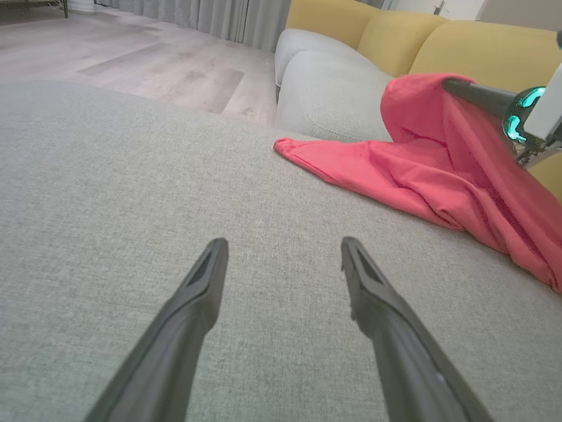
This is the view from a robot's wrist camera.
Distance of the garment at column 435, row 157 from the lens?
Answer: 32.2 centimetres
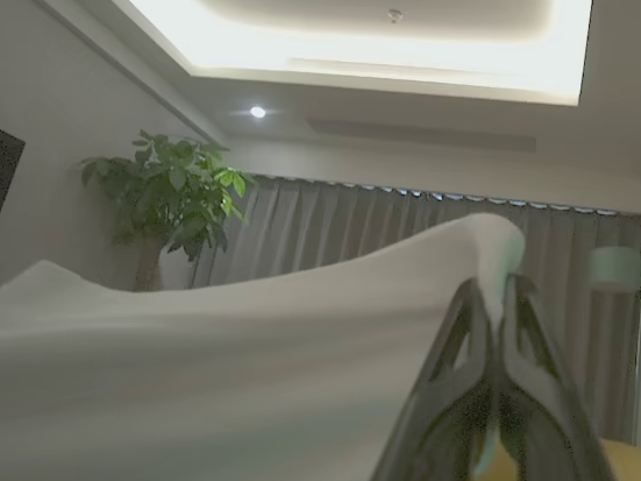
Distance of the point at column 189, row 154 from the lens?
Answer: 342.5 centimetres
